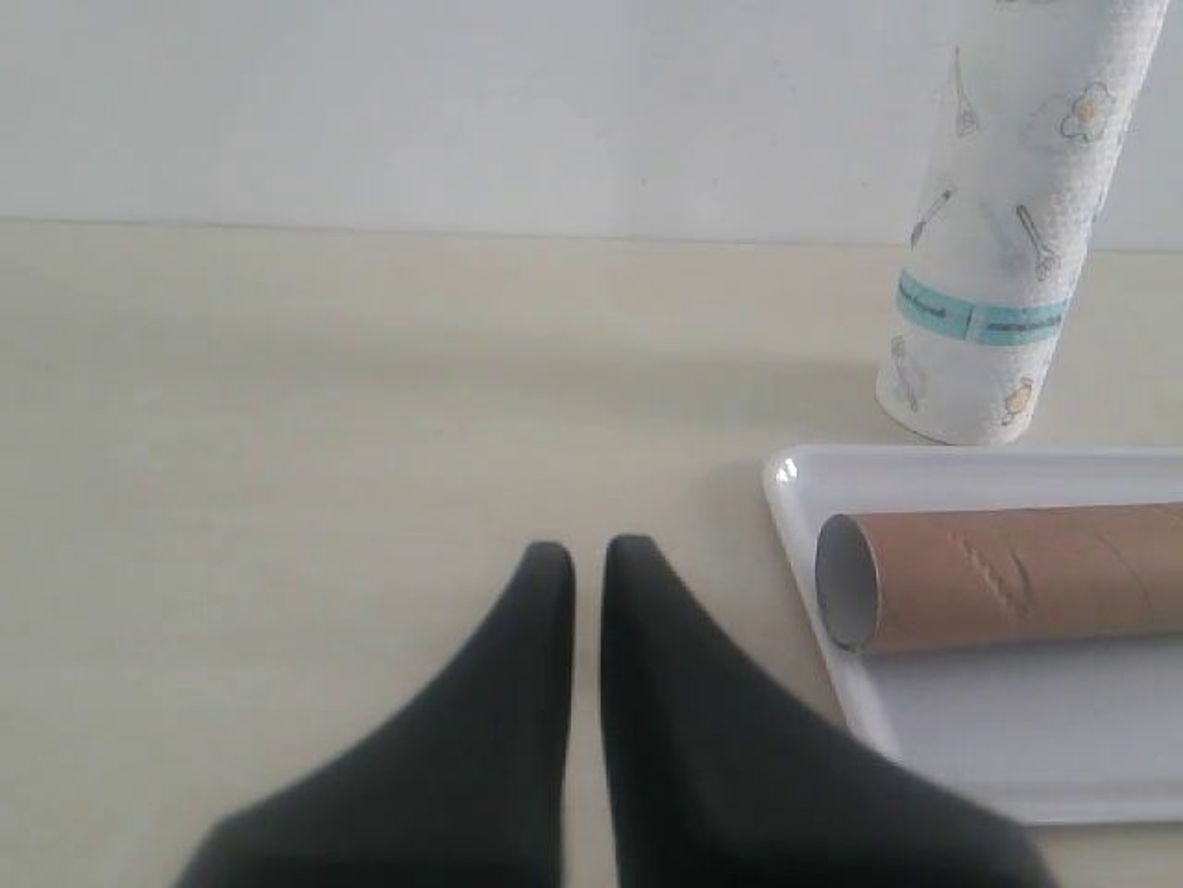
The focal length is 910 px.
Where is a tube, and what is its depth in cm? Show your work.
Location: (1017, 579)
Edges: (997, 511), (1002, 644)
Apparent span = √((1002 − 997)² + (644 − 511)²) = 133 px
Actual span ≈ 4.9 cm
Depth = focal length × actual span ÷ apparent span = 910 × 4.9 ÷ 133 = 33.5 cm
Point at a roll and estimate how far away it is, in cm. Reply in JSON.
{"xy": [1006, 222], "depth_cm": 41.5}
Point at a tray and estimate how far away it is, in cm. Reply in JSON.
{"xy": [1037, 742], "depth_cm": 31.9}
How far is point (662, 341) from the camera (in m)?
0.56
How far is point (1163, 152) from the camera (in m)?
0.67
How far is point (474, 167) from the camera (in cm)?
65.6
